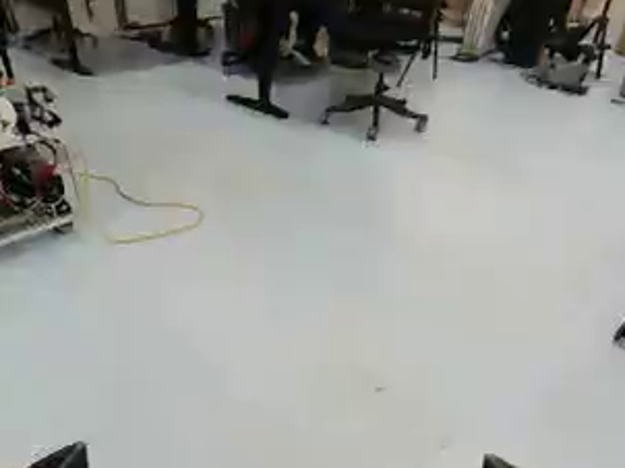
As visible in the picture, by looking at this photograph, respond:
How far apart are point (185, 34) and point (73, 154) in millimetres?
3247

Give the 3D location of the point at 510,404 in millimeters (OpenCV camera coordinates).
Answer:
(562, 479, 1360)

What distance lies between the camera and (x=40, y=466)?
137mm

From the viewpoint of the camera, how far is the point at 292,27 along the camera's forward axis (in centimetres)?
538.6

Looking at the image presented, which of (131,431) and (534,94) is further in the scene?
(534,94)

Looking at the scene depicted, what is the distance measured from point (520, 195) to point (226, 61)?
3300 mm

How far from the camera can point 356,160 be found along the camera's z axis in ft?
9.868

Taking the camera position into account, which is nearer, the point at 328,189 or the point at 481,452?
the point at 481,452

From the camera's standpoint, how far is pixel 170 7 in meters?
6.486

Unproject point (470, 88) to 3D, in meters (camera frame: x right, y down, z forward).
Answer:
(1.351, -1.209, 4.735)

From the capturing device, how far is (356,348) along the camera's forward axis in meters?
1.520

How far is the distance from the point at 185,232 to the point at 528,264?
4.670ft

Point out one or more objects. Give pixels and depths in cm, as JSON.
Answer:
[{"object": "pale blue-grey floor", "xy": [224, 309], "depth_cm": 165.2}]

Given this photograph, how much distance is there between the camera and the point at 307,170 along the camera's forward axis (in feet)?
9.242

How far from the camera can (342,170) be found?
112.20 inches

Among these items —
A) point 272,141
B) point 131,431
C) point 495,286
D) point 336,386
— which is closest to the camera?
point 131,431

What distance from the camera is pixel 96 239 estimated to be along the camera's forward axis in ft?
6.620

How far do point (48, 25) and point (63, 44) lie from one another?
35.1 centimetres
